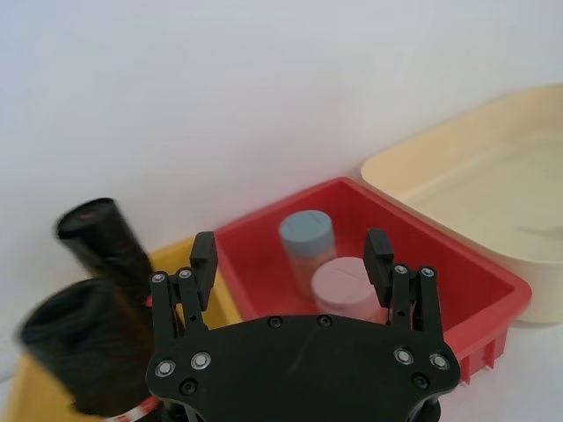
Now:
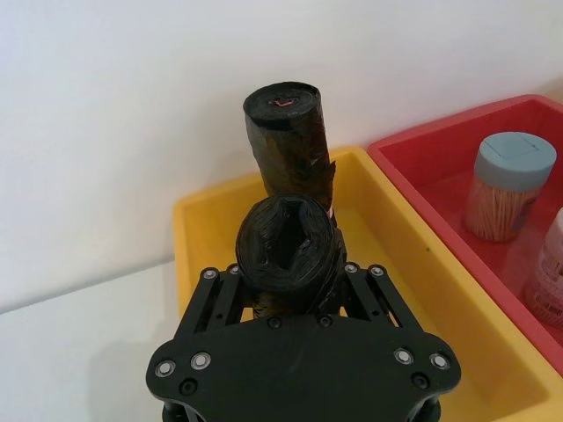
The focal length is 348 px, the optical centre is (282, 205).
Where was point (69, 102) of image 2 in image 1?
out of view
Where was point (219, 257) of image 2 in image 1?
hidden
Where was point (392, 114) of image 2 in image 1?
[233, 206]
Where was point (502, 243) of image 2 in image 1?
hidden
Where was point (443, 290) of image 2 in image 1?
hidden
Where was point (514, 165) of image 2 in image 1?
[300, 239]
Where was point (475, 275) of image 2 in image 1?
hidden
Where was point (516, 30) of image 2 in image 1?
[321, 132]
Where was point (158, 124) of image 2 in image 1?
[12, 240]
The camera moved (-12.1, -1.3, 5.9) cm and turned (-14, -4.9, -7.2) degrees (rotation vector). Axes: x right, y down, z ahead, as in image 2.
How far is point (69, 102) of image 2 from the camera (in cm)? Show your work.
Match in image 1: out of view, so can't triangulate
Estimated depth ≈ 24.9 cm
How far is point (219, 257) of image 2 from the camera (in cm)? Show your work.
Match in image 1: hidden, so can't triangulate
Estimated depth ≈ 33.1 cm
